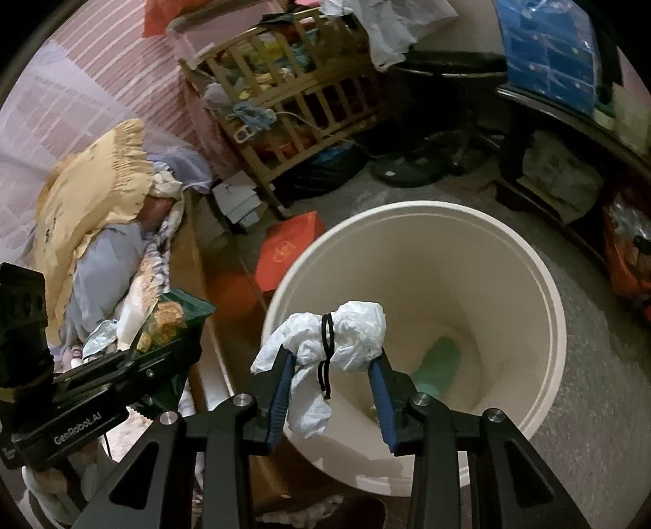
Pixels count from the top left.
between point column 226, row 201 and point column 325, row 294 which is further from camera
point column 226, row 201

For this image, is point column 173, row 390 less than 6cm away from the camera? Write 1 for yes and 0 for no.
0

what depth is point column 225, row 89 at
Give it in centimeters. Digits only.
61.1

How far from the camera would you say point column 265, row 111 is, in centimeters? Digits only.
72.2

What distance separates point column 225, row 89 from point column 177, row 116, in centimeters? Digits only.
72.1

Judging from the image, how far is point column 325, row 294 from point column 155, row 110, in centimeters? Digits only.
155.1

